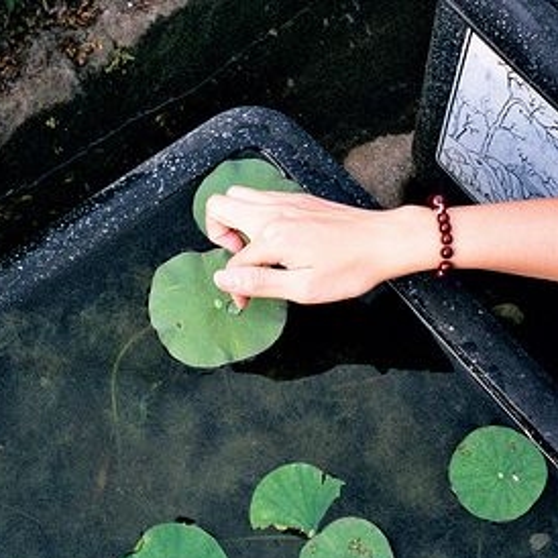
> Give your best guess for how wide the small lotus leaf located at 208,314 is. Reply in plain English.
The true width of the small lotus leaf located at 208,314 is 0.11 metres.
> How far apart are the small lotus leaf located at 208,314 and the white sign panel located at 520,143 in real space, point to point? Reply in plain English.
From the small lotus leaf located at 208,314 to the white sign panel located at 520,143 it is 0.31 metres.
> depth from camera for the small lotus leaf located at 208,314
Reply in plain English.
In this image, the depth of the small lotus leaf located at 208,314 is roughly 1.37 metres.
